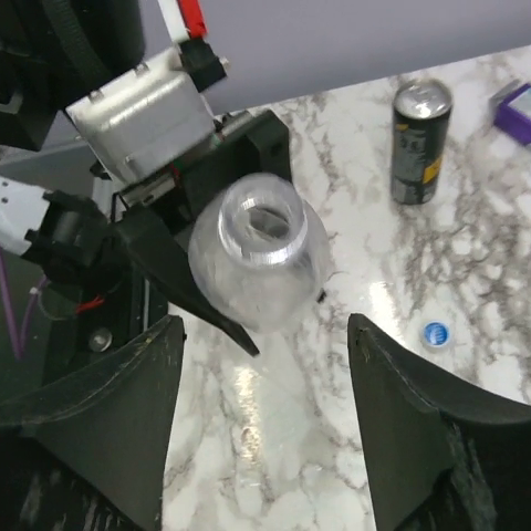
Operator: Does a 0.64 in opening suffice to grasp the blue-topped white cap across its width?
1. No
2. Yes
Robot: 1
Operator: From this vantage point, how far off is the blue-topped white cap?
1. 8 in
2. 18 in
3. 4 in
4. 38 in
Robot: 2
